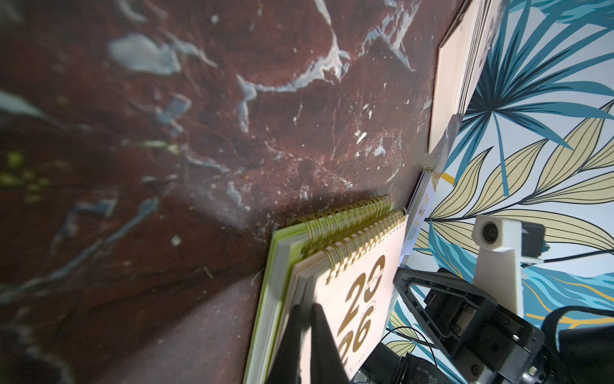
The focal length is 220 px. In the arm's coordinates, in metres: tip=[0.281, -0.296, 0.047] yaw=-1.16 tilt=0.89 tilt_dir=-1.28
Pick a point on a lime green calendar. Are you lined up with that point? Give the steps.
Lime green calendar: at (265, 316)
Where the gripper would land if lowered straight down: (306, 312)
Error right in the picture: about -0.009 m
Error up in the picture: about -0.010 m
Picture right, in the arm's axes = (cos(yaw), sin(yaw)) = (cos(-1.16), sin(-1.16)) = (0.399, -0.917)
Picture up, in the arm's axes = (-sin(yaw), cos(yaw)) = (0.917, 0.399)
Move = error right * picture right + error up * picture up = -0.009 * (0.399, -0.917) + (-0.010) * (0.917, 0.399) = (-0.013, 0.004) m
Goal = tip + move = (0.281, -0.296) + (-0.013, 0.004) = (0.268, -0.292) m
Length of the move = sqrt((-0.013)^2 + 0.004^2) = 0.014 m
Lined up (within 0.02 m)? 0.014 < 0.02, so yes
